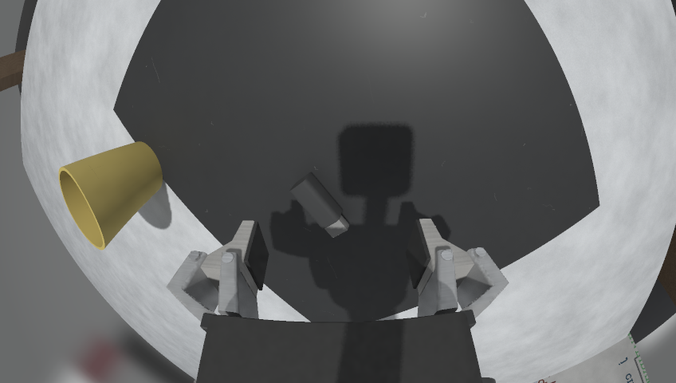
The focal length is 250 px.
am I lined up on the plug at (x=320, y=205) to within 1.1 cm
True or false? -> false
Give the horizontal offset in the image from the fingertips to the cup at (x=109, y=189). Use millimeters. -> That's 171 mm to the left.
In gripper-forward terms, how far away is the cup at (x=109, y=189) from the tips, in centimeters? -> 4 cm in the pointing direction.
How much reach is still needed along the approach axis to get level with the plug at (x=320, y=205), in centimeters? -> Around 5 cm to go.
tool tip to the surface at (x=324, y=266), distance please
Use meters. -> 0.10 m in a straight line.
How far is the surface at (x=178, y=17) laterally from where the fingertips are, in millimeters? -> 116 mm to the left, approximately.
